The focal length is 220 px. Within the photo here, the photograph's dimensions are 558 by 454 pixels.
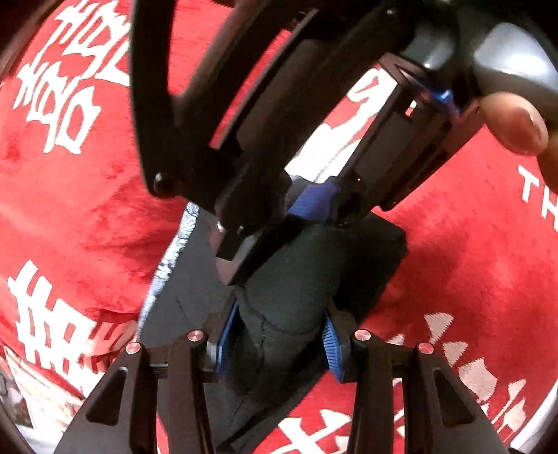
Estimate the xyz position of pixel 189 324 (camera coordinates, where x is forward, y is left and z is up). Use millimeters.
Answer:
(161, 76, -73)

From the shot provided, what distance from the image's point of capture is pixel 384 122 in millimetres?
66

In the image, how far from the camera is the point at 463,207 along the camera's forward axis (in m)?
0.133

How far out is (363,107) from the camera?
0.243 m

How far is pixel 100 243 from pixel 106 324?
16.2cm

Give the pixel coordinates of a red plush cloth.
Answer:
(87, 196)

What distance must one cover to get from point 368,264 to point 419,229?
56 millimetres

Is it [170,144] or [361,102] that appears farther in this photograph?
[361,102]

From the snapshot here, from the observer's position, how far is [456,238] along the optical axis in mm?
131

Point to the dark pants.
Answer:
[296,290]

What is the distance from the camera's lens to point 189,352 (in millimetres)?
65

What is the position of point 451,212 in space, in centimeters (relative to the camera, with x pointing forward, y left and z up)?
(13.9, -14.1, 2.0)

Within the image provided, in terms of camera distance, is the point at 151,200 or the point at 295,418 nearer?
the point at 295,418

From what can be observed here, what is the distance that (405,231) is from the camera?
0.157 m

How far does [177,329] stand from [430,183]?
0.849ft

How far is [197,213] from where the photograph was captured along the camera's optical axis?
20.2 centimetres

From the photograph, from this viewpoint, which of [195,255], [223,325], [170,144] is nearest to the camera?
[170,144]

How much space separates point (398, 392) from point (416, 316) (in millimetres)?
60

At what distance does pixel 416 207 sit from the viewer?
0.157 metres
